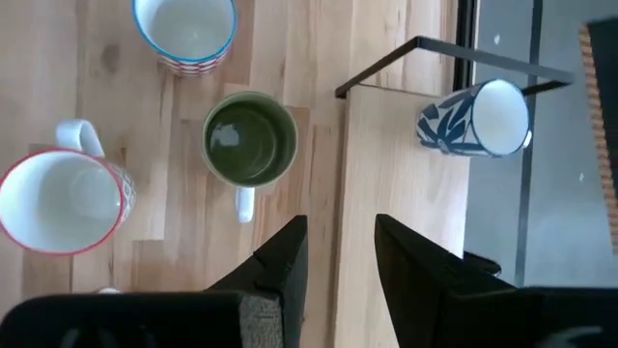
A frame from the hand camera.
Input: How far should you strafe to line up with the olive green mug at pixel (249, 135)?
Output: Should be 9.2cm to the left.
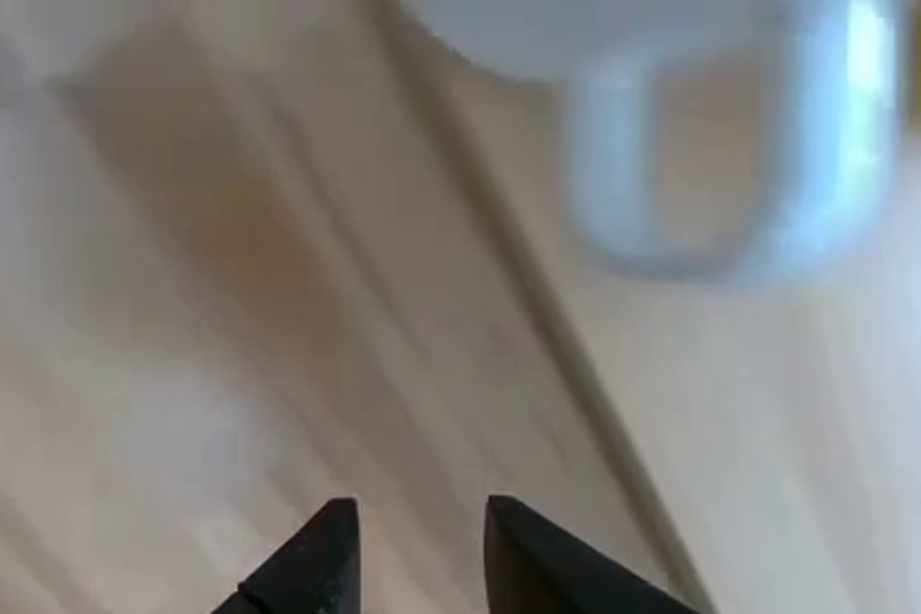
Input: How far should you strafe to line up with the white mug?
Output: Should be 5.4cm to the right.
